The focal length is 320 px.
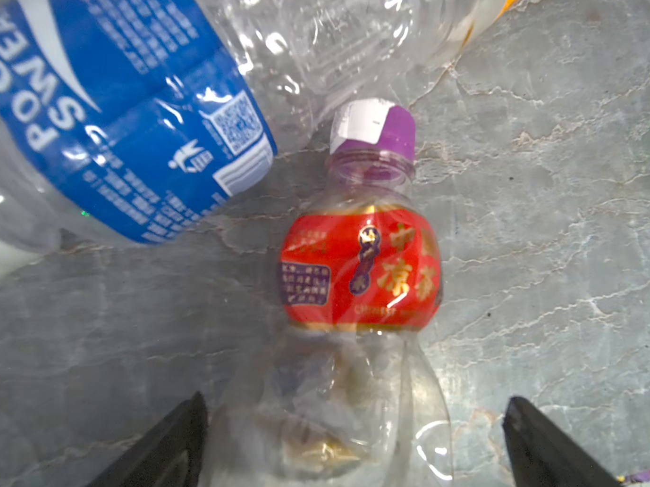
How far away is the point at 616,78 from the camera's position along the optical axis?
7.00 inches

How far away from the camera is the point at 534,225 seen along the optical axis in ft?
0.53

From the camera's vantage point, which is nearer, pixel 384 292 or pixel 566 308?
pixel 384 292

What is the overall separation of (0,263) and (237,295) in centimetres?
6.8

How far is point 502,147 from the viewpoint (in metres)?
0.16

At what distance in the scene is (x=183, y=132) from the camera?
0.08 m

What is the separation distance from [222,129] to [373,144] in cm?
4.9

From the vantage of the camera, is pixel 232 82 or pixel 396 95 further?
pixel 396 95

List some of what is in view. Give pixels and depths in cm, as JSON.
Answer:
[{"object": "blue-labelled bottle", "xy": [108, 106], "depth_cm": 7.2}, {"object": "red-labelled bottle", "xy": [361, 269], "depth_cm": 8.9}]

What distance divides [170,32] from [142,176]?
0.102 feet

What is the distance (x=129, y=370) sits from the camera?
12.5 centimetres

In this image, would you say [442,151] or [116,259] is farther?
[442,151]

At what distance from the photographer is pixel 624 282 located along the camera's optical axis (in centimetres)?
17.1

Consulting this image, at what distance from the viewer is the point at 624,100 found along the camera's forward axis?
0.18m

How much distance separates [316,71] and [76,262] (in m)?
0.11

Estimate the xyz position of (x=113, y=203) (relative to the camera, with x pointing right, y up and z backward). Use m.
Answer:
(-0.050, 0.009, -0.079)

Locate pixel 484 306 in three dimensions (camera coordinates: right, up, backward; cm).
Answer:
(8.0, -2.9, -15.4)

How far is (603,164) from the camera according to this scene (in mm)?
172
